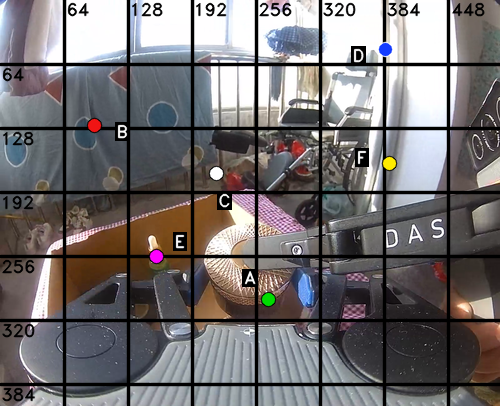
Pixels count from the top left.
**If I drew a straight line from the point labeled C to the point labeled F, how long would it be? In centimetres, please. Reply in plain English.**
Measured point to point, the point labeled C and the point labeled F are 122.3 centimeters apart.

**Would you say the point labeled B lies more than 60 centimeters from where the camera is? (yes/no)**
yes

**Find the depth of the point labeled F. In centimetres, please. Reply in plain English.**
The point labeled F appears at a camera distance of 95.1 centimeters.

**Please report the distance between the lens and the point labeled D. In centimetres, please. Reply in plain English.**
The distance from the camera to the point labeled D is 73.2 centimeters.

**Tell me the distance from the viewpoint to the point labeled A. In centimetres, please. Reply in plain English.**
Looking through the camera, the point labeled A is about 11.4 centimeters away.

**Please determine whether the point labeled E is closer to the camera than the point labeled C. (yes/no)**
yes

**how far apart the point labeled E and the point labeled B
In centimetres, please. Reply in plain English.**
Between the point labeled E and the point labeled B, the distance is 126.0 centimeters.

